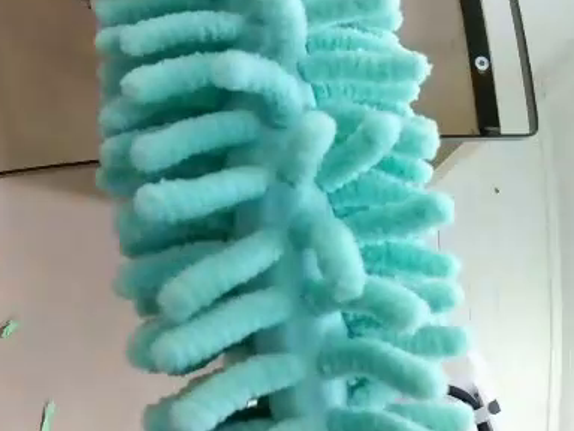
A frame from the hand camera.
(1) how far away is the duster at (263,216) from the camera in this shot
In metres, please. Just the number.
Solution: 0.11
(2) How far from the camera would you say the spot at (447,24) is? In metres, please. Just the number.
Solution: 0.30
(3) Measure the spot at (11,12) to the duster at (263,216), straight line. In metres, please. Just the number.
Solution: 0.40
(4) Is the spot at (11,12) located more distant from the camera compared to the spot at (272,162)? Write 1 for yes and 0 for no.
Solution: 1
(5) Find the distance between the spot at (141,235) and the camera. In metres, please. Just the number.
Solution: 0.11
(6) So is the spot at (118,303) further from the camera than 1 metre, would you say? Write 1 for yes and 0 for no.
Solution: 0
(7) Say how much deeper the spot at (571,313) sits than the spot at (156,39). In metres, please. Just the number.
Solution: 3.71
